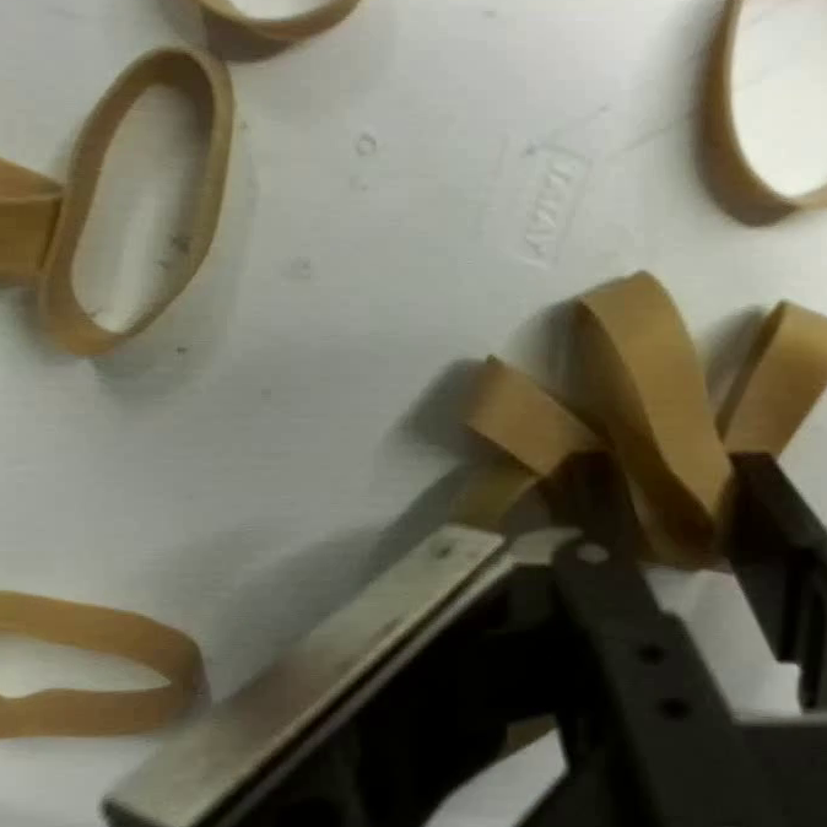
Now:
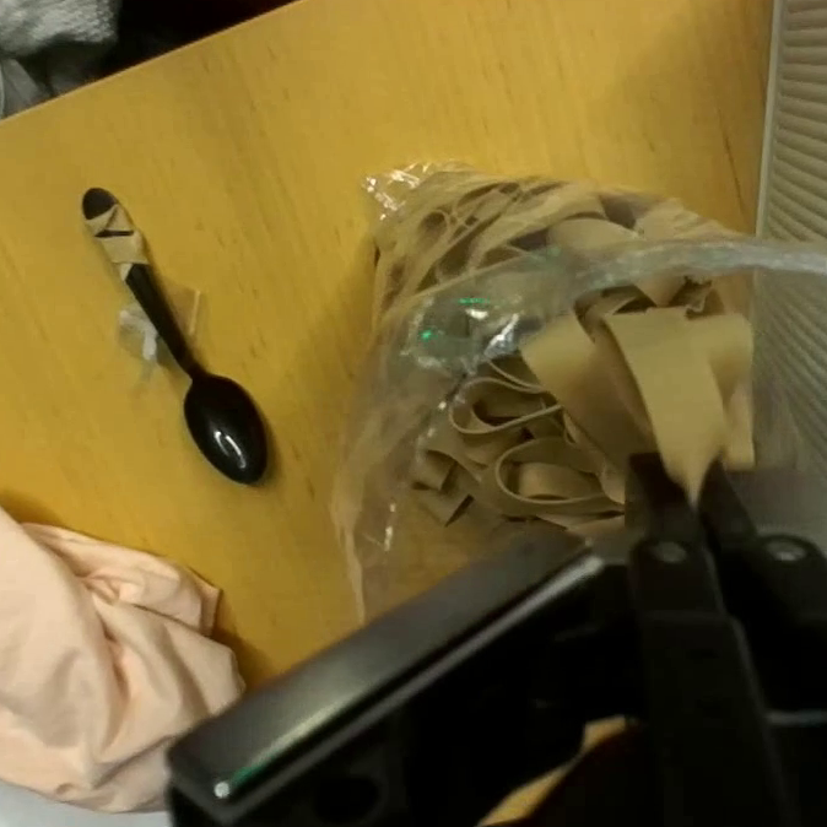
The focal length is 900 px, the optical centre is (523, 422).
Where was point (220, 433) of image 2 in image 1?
out of view
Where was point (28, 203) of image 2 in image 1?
out of view
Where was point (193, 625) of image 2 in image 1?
out of view
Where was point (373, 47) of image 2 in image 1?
out of view
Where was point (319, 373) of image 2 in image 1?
out of view
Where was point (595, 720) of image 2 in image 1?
on the gripper
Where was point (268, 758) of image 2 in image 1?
on the gripper
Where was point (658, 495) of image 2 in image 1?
on the gripper
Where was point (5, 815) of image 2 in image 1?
out of view
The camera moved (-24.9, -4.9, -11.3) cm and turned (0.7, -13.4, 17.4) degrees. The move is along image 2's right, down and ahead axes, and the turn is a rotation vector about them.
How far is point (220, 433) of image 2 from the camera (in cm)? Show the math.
Same point in image 1: out of view, so can't triangulate
Estimated depth ≈ 44.6 cm
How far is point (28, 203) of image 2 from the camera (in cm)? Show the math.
Same point in image 1: out of view, so can't triangulate
Estimated depth ≈ 42.8 cm
